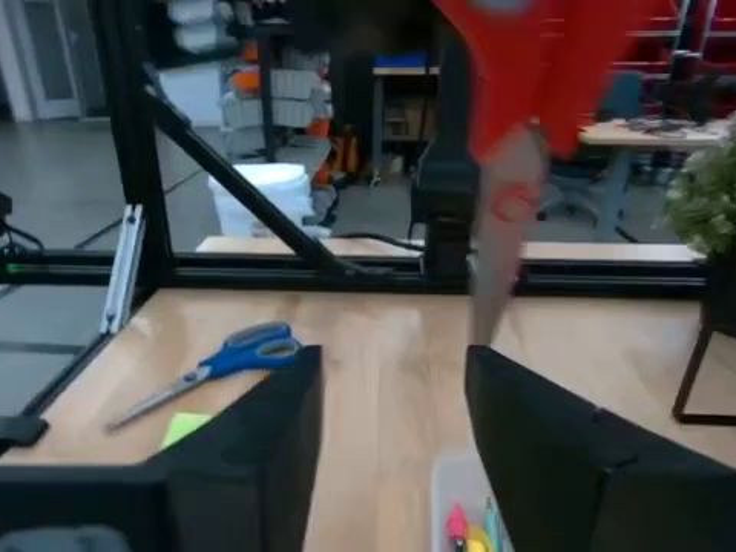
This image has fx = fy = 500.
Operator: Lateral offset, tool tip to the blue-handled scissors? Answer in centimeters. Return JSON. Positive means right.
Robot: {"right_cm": -9.4}
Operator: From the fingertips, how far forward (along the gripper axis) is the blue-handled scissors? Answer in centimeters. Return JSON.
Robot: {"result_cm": 33.2}
